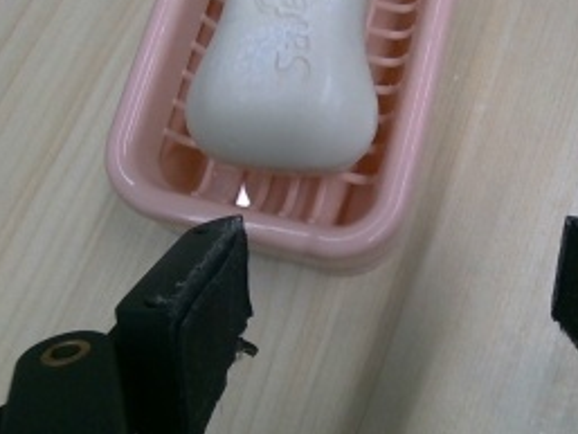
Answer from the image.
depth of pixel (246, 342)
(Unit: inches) It's roughly 6.1 inches from the lens.
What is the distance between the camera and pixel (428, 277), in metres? The camera is 0.151 metres from pixel (428, 277).
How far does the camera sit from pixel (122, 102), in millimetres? About 145 millimetres.
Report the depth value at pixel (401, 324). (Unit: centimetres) Somewhere near 14.9 centimetres.
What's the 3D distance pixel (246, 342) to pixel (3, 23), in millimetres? Around 149 millimetres.
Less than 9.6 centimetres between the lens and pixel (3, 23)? No
